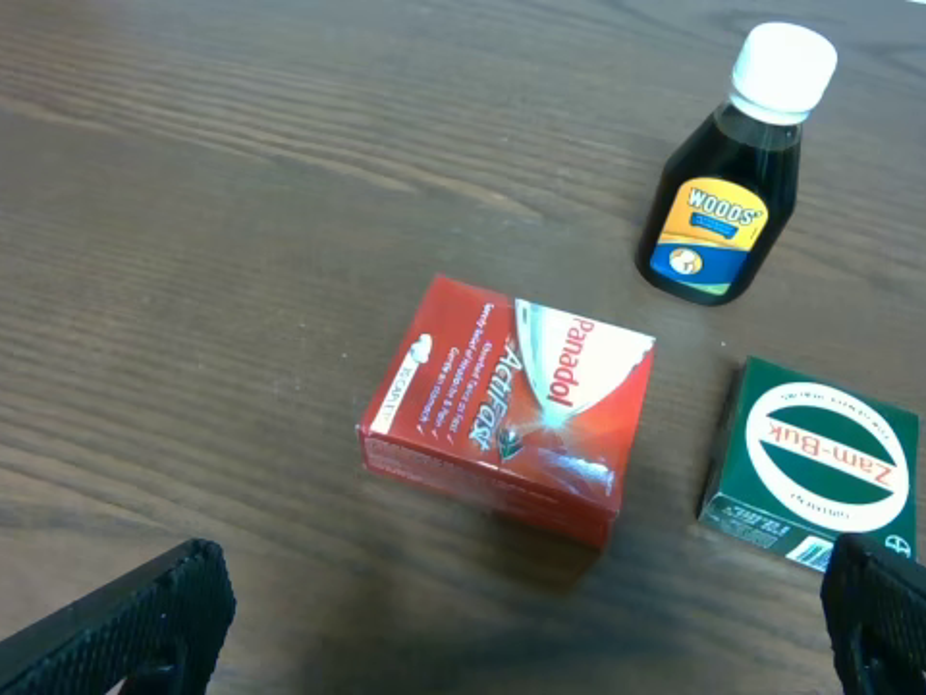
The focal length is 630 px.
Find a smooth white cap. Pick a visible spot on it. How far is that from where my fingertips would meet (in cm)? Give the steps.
Where the fingertips would meet: pixel (506, 570), depth ≈ 9.5 cm
Smooth white cap: pixel (788, 56), depth ≈ 20.3 cm
Ahead = object depth - fingertip depth = 20.3 - 9.5 = 10.8 cm
Right of the fingertips ≈ 9.1 cm
Down from the fingertips ≈ -12.9 cm
Total distance = √(ahead² + right² + down²) = √(10.8² + 9.1² + (-12.9)²) = 19.1 cm
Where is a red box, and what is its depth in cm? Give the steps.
Position in the image: (500, 417)
Edges: (395, 365), (629, 443)
Apparent span = √((629 - 395)² + (443 - 365)²) = 247 px
Actual span ≈ 8.2 cm
Distance from the camera = focal length × actual span / apparent span = 630 × 8.2 / 247 = 20.9 cm
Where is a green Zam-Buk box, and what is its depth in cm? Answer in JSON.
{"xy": [813, 479], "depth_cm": 20.7}
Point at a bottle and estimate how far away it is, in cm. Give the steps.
Position in the image: (724, 201)
Edges: (684, 143), (796, 180)
Apparent span = √((796 - 684)² + (180 - 143)²) = 118 px
Actual span ≈ 4.3 cm
Distance from the camera = focal length × actual span / apparent span = 630 × 4.3 / 118 = 23.0 cm
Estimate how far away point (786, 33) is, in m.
0.207
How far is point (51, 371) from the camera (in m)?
0.234
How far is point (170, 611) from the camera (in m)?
0.080
